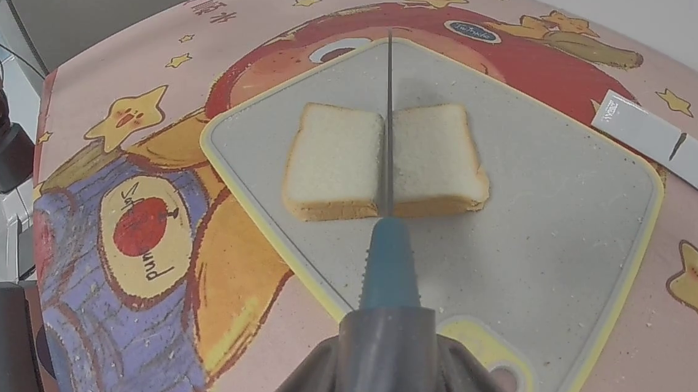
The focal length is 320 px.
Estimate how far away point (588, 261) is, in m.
0.142
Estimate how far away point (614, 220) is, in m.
0.157
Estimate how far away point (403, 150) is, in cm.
18.0
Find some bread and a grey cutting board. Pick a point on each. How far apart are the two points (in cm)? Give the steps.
Bread: at (441, 178), depth ≈ 16.5 cm
Grey cutting board: at (539, 266), depth ≈ 14.1 cm
Gap in the image plane ≈ 6.2 cm
Depth gap = 16.5 - 14.1 = 2.4 cm
Distance = √(gap in the image plane² + depth gap²) = √(6.2² + 2.4²) = 6.6 cm
